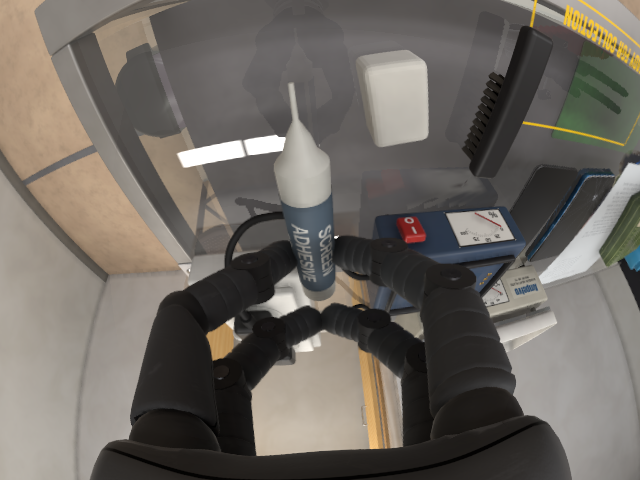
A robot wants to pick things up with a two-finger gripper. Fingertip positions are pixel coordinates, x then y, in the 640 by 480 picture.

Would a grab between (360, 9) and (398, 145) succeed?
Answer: Yes

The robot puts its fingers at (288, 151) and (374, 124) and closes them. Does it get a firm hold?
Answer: No

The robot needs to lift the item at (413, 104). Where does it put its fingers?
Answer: [[334, 116], [435, 67]]

